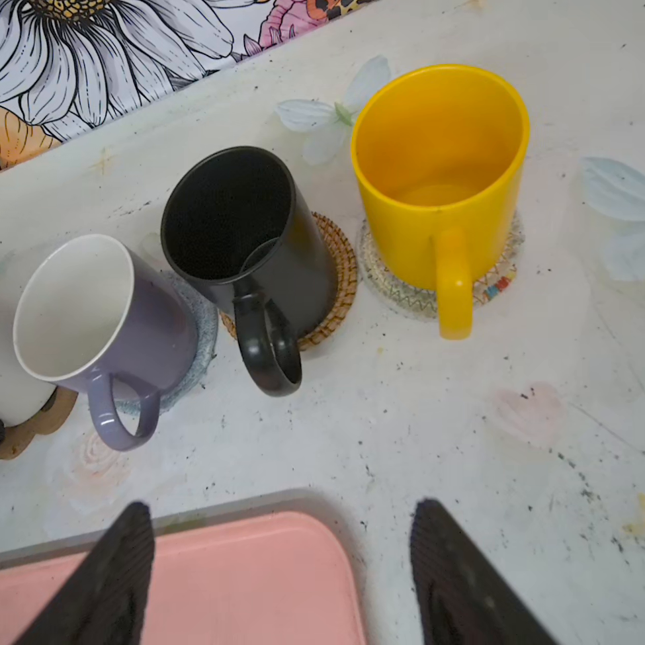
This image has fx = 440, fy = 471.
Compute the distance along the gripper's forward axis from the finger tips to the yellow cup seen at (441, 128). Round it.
The yellow cup seen at (441, 128) is 20 cm ahead.
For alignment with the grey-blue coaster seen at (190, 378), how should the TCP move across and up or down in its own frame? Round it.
In gripper coordinates, pointing the fingers straight at the grey-blue coaster seen at (190, 378) calls for a shift of 6 cm to the left and 12 cm down.
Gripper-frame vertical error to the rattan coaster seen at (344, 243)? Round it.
In the gripper's frame, the vertical correction needed to align with the rattan coaster seen at (344, 243) is 4 cm down.
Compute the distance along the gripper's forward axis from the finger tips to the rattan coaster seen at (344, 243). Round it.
The rattan coaster seen at (344, 243) is 23 cm ahead.
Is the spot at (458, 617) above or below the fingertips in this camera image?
The spot at (458, 617) appears below the fingertips in the camera image.
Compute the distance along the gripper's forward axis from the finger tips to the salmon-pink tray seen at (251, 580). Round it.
The salmon-pink tray seen at (251, 580) is 9 cm ahead.
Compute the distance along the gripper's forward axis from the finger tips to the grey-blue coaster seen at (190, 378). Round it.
The grey-blue coaster seen at (190, 378) is 19 cm ahead.
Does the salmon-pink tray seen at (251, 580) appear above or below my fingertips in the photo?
In the photo, the salmon-pink tray seen at (251, 580) is below the fingertips.
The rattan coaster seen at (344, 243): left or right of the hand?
Right!
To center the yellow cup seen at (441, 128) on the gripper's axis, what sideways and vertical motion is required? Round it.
The in-plane displacement from the gripper axis to the yellow cup seen at (441, 128) amounts to 9 cm to the right and 4 cm up.
